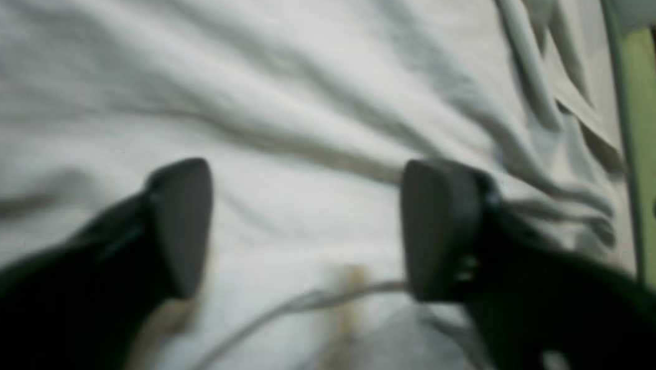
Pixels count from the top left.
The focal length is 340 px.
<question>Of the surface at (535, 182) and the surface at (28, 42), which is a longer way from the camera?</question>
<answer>The surface at (535, 182) is deeper.</answer>
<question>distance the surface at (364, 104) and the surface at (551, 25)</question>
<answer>Looks like 341mm.</answer>
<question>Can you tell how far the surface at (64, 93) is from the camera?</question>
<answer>That's 123mm.</answer>
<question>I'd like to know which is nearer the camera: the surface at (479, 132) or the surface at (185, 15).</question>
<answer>The surface at (185, 15), it seems.</answer>
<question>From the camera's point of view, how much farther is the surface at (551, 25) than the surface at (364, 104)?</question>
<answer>It's 205mm deeper.</answer>
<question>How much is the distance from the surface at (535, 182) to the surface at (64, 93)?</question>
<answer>That's roughly 322mm.</answer>
